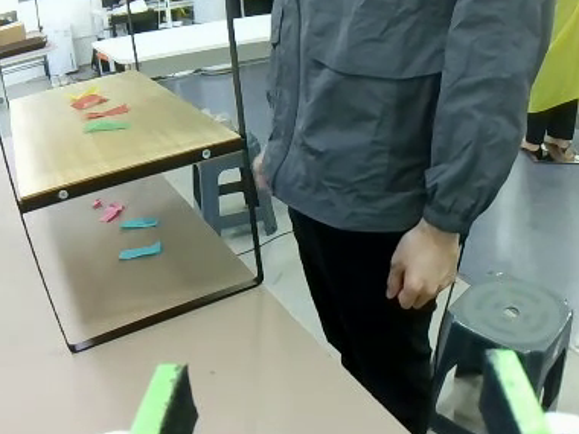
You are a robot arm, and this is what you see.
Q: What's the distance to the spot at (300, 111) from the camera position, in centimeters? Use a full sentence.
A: The camera sees the spot at (300, 111) at a depth of 68.4 centimeters.
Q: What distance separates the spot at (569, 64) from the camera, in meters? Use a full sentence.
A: The spot at (569, 64) lies at roughly 2.331 meters from the camera.
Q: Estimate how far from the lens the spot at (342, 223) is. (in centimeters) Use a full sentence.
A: The spot at (342, 223) has a depth from the camera of 69.6 centimeters.
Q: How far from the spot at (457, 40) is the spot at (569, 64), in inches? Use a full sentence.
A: The direct distance between the spot at (569, 64) and the spot at (457, 40) works out to 87.8 inches.
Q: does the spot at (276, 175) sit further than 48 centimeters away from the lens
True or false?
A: true
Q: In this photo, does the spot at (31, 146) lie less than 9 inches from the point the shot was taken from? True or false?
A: false
